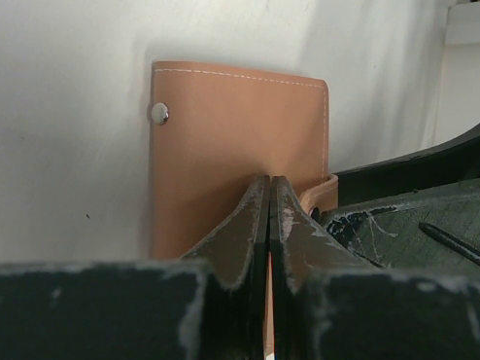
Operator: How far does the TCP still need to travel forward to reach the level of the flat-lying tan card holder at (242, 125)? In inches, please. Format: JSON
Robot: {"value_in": 0.5}
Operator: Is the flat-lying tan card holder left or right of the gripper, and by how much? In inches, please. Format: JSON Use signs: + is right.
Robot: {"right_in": -0.4}
